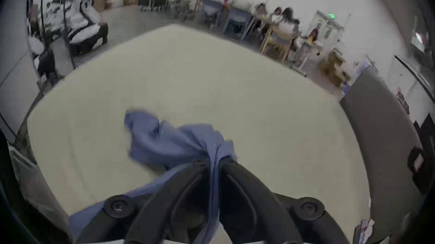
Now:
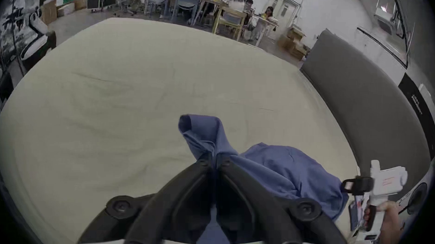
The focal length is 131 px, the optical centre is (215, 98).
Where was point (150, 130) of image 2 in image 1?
[242, 150]
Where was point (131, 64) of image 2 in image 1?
[214, 85]
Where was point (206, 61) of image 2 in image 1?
[272, 91]
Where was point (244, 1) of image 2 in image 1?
[293, 24]
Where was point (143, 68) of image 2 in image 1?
[226, 92]
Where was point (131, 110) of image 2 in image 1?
[225, 132]
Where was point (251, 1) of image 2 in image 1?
[297, 22]
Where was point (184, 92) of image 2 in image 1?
[262, 121]
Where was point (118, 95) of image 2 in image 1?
[211, 116]
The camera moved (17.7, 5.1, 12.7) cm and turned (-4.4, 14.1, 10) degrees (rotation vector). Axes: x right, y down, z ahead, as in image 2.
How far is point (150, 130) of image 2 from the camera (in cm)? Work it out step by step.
Match in image 1: (242, 150)
Lens distortion: too large to triangulate
Depth ≈ 30.1 cm
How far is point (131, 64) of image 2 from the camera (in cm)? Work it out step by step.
Match in image 1: (214, 85)
Lens distortion: too large to triangulate
Depth ≈ 45.7 cm
